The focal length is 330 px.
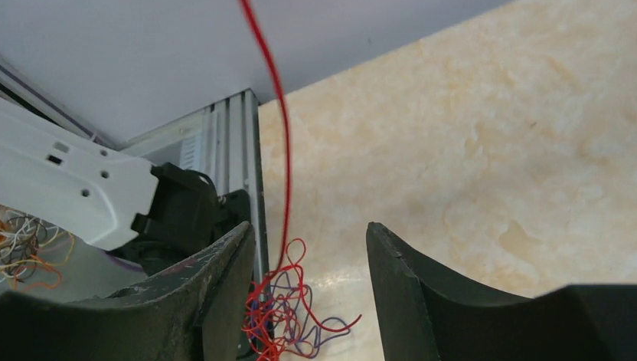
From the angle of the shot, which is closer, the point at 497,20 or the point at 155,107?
the point at 497,20

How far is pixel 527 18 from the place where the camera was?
1.414 feet

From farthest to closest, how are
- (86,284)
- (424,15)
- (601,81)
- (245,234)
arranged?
1. (424,15)
2. (86,284)
3. (601,81)
4. (245,234)

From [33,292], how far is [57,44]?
0.351 m

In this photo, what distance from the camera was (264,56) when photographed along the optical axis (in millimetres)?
526

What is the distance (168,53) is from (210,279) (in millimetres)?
505

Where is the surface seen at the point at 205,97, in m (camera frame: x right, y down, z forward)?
(-0.193, -0.142, 0.568)

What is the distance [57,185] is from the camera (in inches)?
8.67

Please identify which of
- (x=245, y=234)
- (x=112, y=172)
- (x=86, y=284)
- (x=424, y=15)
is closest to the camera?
(x=245, y=234)

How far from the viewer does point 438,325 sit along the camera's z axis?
6.6 centimetres

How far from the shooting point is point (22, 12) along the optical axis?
0.425 metres

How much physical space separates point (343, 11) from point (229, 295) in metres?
0.481

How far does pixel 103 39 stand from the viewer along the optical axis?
466 millimetres

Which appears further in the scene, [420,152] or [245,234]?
[420,152]

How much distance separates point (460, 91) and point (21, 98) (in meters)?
0.622

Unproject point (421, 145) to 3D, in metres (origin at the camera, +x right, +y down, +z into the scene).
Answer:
(0.120, -0.041, 0.383)

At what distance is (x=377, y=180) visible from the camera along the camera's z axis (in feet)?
1.241

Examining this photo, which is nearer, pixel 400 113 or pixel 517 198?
pixel 517 198

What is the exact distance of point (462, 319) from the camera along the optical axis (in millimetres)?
55

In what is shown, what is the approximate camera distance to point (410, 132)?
39.8cm

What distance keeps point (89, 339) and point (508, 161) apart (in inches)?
14.53

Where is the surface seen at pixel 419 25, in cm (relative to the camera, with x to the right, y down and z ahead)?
(15.8, -24.3, 51.6)

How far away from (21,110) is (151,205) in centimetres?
10.2
